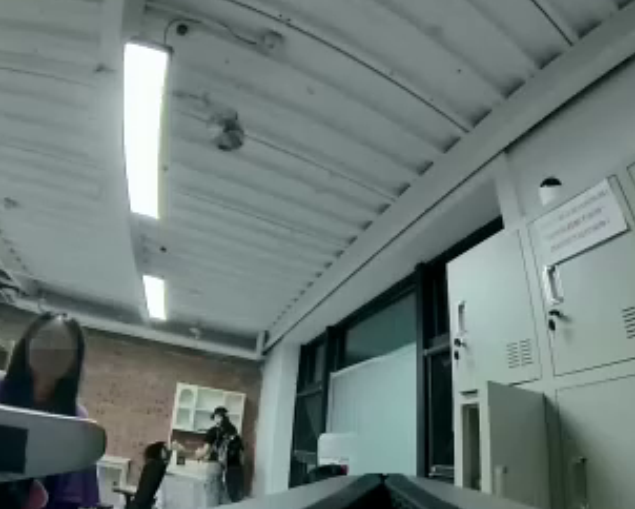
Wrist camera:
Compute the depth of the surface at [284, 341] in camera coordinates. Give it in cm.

443.5 centimetres

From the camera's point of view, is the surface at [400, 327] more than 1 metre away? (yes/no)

yes

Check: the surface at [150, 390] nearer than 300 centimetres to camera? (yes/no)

no

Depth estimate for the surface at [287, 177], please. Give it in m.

2.290 metres

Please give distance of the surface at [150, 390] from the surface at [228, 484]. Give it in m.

2.007 metres

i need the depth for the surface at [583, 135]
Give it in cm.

111.4 centimetres

